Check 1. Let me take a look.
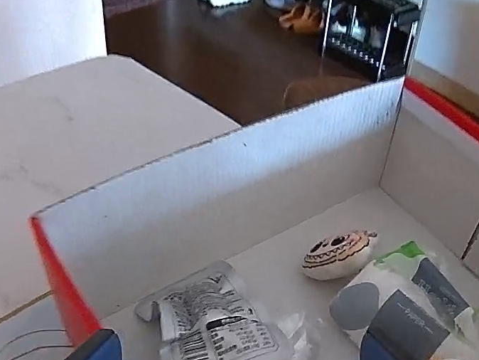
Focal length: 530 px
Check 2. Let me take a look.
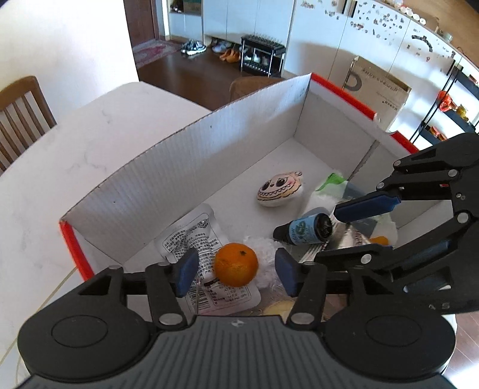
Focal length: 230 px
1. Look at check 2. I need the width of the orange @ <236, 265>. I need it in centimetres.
3.5cm
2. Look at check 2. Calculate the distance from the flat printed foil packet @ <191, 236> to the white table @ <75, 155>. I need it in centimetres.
Somewhere around 24.3cm.
